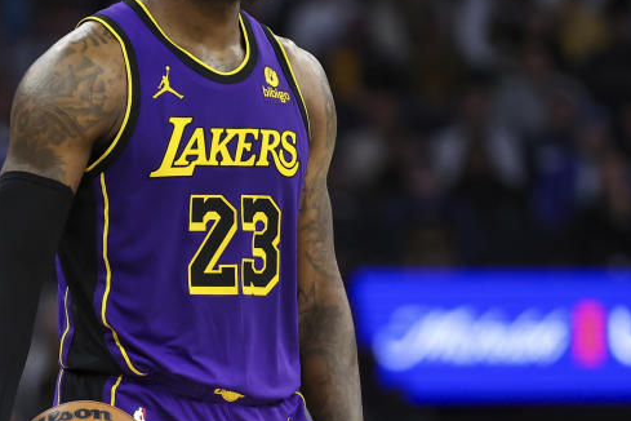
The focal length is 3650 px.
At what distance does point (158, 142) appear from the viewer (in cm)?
723

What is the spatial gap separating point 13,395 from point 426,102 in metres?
18.6

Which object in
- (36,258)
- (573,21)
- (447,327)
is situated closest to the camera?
(36,258)

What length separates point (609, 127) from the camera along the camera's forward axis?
2564cm

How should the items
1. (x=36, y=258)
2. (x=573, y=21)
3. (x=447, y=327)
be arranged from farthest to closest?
1. (x=573, y=21)
2. (x=447, y=327)
3. (x=36, y=258)

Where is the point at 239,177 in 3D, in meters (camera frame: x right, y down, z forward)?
(-0.15, -0.07, 7.35)

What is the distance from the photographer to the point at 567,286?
2264 centimetres

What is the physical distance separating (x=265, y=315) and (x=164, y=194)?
37cm

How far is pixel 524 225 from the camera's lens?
22.9 m

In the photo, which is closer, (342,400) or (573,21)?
(342,400)

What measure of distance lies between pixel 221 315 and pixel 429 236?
50.0ft

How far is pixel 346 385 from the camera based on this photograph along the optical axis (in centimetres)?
784

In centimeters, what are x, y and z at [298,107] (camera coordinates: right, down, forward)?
(-4, -22, 773)

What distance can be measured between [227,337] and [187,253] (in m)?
0.19

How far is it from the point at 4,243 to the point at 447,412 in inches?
648

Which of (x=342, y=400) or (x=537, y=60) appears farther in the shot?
(x=537, y=60)

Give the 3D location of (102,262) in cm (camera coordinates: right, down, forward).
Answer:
(-43, 10, 731)

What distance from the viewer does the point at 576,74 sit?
26485 millimetres

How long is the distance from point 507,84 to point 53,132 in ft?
61.9

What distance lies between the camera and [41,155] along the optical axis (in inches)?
279

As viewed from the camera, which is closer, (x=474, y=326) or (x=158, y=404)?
(x=158, y=404)

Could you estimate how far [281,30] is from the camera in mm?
25648

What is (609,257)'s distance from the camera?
911 inches
